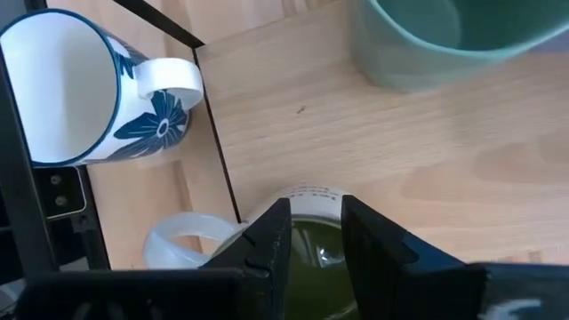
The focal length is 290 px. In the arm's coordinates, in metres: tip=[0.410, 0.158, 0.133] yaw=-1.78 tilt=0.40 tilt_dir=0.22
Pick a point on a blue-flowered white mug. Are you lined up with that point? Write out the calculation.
Blue-flowered white mug: pixel (105, 100)
Going straight down, the gripper lands at: (329, 188)
Error right in the picture ~ -0.114 m
Error up in the picture ~ 0.050 m
Picture right, in the arm's axes = (cos(yaw), sin(yaw)) = (cos(-1.78), sin(-1.78)) = (-0.208, -0.978)
Picture up, in the arm's axes = (-sin(yaw), cos(yaw)) = (0.978, -0.208)
Move = error right * picture right + error up * picture up = -0.114 * (-0.208, -0.978) + 0.050 * (0.978, -0.208) = (0.073, 0.101) m
New position = tip + move = (0.410, 0.158) + (0.073, 0.101) = (0.483, 0.259) m
Distance to move = sqrt(0.073**2 + 0.101**2) = 0.125 m
Lined up (within 0.02 m)? 0.125 >= 0.02, so no
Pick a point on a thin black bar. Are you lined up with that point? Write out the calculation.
Thin black bar: pixel (158, 19)
Going straight down, the gripper lands at: (329, 188)
Error right in the picture ~ -0.095 m
Error up in the picture ~ 0.100 m
Picture right, in the arm's axes = (cos(yaw), sin(yaw)) = (cos(-1.78), sin(-1.78)) = (-0.208, -0.978)
Picture up, in the arm's axes = (-sin(yaw), cos(yaw)) = (0.978, -0.208)
Move = error right * picture right + error up * picture up = -0.095 * (-0.208, -0.978) + 0.100 * (0.978, -0.208) = (0.118, 0.072) m
New position = tip + move = (0.410, 0.158) + (0.118, 0.072) = (0.528, 0.230) m
Distance to move = sqrt(0.118**2 + 0.072**2) = 0.138 m
Lined up (within 0.02 m)? 0.138 >= 0.02, so no
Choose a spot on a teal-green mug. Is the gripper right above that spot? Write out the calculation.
Teal-green mug: pixel (433, 47)
Going straight down, the gripper lands at: (329, 188)
Error right in the picture ~ 0.039 m
Error up in the picture ~ 0.056 m
Picture right, in the arm's axes = (cos(yaw), sin(yaw)) = (cos(-1.78), sin(-1.78)) = (-0.208, -0.978)
Picture up, in the arm's axes = (-sin(yaw), cos(yaw)) = (0.978, -0.208)
Move = error right * picture right + error up * picture up = 0.039 * (-0.208, -0.978) + 0.056 * (0.978, -0.208) = (0.047, -0.050) m
New position = tip + move = (0.410, 0.158) + (0.047, -0.050) = (0.457, 0.108) m
Distance to move = sqrt(0.047**2 + (-0.050)**2) = 0.069 m
Lined up (within 0.02 m)? 0.069 >= 0.02, so no
